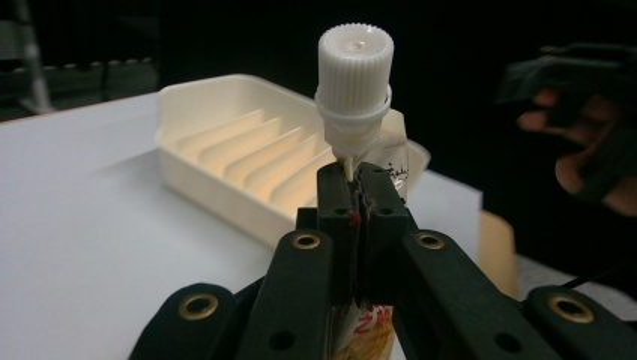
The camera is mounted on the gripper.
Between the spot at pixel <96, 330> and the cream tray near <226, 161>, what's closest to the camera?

the spot at pixel <96, 330>

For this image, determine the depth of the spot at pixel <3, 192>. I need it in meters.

0.268 m

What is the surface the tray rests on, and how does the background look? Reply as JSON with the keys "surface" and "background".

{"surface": "white tabletop", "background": "mostly dark"}

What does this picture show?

A black gripper is holding a package by its white, ridged screw-cap spout, with a cream plastic tray on a white table behind it.

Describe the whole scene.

A black two-jawed gripper reaches in from the bottom of the view and grips a package just below its white ribbed cap. Behind it, a cream tray with raised ridges inside sits on a white tabletop. The background is dark, and a person's hand is partly visible on the right near some dark equipment.

